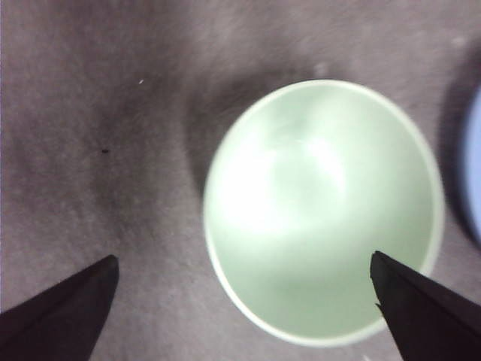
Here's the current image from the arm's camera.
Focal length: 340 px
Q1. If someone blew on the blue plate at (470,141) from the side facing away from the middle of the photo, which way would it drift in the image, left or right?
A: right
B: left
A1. B

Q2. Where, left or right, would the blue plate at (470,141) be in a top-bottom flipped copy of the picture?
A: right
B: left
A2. A

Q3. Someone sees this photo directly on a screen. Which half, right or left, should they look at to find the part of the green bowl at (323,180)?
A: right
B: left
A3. A

